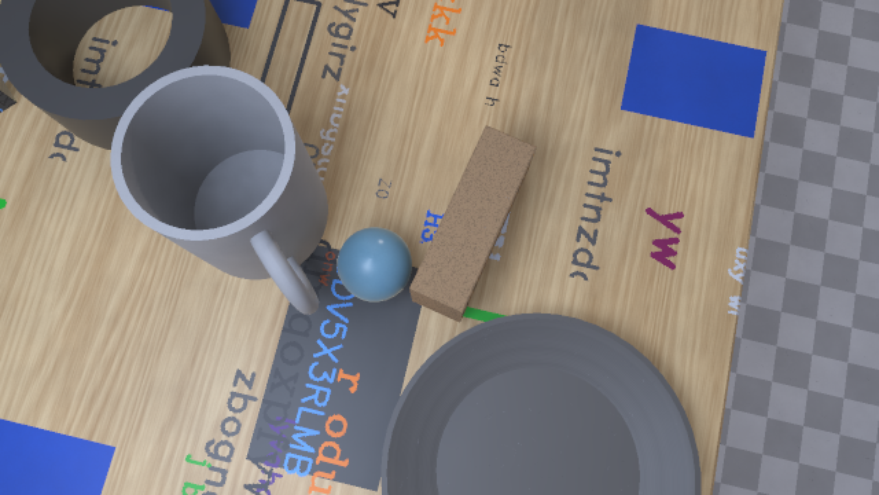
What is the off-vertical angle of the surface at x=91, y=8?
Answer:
about 0 deg
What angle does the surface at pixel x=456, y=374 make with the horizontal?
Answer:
about 22 deg
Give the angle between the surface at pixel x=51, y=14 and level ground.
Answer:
about 90 deg
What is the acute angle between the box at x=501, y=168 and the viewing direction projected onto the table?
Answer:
about 24 deg
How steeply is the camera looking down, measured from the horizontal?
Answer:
about 78 deg
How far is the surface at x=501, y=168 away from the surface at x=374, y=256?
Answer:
about 79mm
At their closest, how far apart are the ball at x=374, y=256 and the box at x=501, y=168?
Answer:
about 5mm
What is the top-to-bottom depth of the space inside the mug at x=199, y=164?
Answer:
about 95mm
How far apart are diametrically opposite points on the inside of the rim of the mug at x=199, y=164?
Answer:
about 71mm
